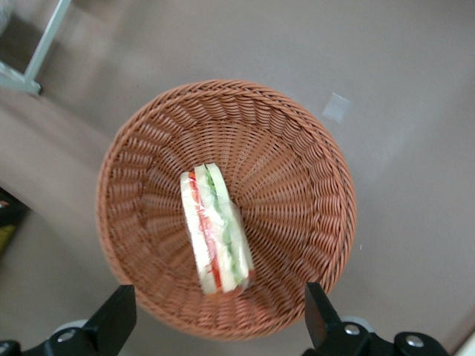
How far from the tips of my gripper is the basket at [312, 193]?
21.6 centimetres
